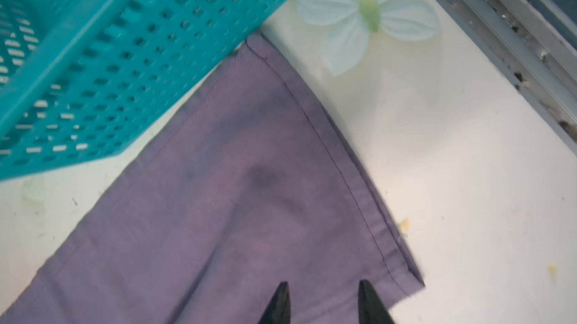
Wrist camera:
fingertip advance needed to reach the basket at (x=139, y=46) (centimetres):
7.9
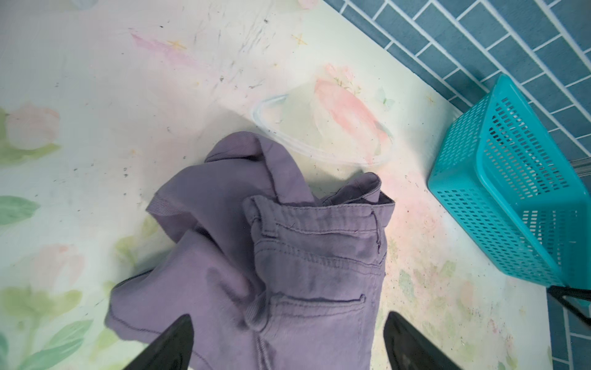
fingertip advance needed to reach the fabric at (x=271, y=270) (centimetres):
4.7
